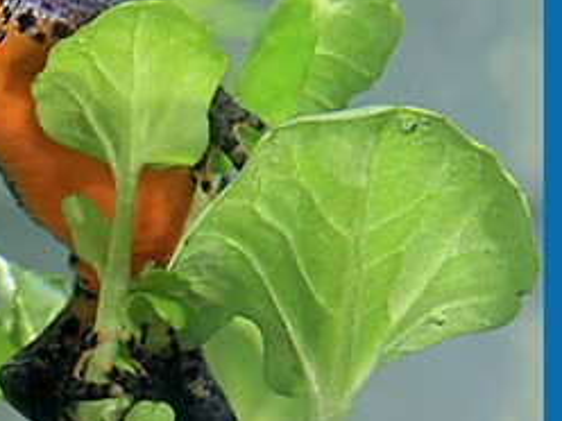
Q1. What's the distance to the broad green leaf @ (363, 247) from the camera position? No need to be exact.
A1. 15 cm

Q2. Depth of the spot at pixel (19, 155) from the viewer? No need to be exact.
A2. 17 cm

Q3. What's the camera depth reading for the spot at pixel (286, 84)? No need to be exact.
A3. 17 cm

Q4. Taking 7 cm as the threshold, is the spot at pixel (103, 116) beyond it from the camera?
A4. Yes

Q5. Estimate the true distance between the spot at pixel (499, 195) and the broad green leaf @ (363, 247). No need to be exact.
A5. 1 cm

